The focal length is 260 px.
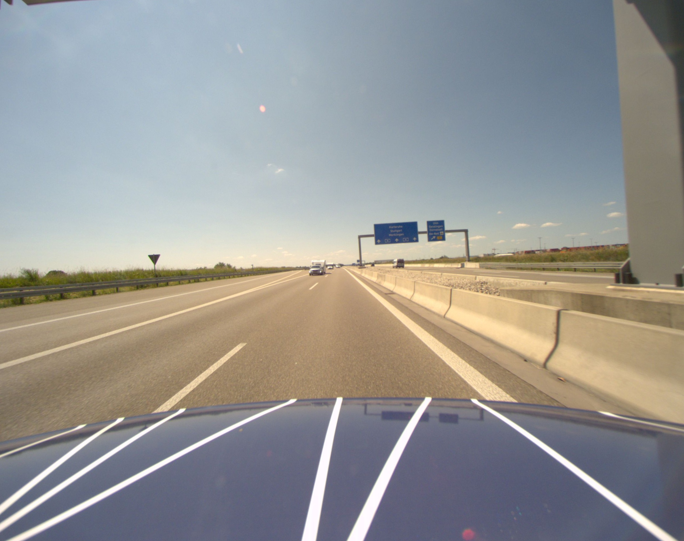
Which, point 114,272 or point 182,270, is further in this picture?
point 182,270

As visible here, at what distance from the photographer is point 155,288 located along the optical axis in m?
23.0

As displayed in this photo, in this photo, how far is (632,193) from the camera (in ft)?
11.3

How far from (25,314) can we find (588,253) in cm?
4290

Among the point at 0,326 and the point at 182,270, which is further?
the point at 182,270

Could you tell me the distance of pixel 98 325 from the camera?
8304mm

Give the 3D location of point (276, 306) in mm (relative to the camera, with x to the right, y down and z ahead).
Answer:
(-2754, 1486, 11001)

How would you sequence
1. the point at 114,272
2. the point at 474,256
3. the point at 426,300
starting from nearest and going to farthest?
the point at 426,300 < the point at 114,272 < the point at 474,256

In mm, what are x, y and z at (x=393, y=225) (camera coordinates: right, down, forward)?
(10295, -9053, 52613)

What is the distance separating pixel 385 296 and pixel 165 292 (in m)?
16.0

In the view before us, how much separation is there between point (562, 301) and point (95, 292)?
960 inches

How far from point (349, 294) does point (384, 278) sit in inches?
183

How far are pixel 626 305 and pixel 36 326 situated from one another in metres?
14.4

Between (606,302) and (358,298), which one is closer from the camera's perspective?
(606,302)

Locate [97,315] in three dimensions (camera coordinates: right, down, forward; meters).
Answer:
(-9.55, 1.74, 10.21)

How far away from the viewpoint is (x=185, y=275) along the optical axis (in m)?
33.5

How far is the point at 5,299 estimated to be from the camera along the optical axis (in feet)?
41.7

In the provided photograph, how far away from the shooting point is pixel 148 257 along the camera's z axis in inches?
1023

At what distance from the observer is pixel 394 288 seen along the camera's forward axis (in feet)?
46.6

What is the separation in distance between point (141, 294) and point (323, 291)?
42.8 ft

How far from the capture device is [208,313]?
9.58 metres

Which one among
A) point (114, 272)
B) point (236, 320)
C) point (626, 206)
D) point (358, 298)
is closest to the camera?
point (626, 206)

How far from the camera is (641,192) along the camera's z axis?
337 cm
